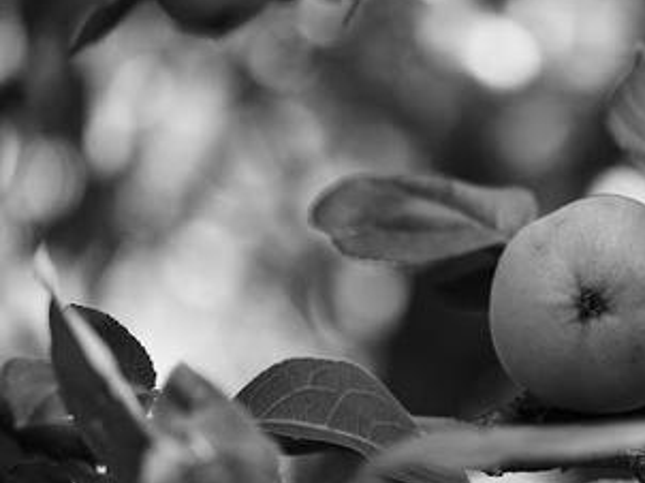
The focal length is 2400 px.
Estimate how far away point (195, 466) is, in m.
0.513
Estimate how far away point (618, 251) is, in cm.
67.5
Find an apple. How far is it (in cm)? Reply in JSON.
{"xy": [603, 306], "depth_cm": 67.2}
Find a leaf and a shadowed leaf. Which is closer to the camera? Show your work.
Leaf: at (530, 443), depth ≈ 49.5 cm
Shadowed leaf: at (336, 411), depth ≈ 62.8 cm
Depths: 49.5 < 62.8
Answer: leaf
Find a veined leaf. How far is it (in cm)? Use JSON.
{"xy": [419, 216], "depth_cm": 75.0}
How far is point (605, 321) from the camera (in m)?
0.670
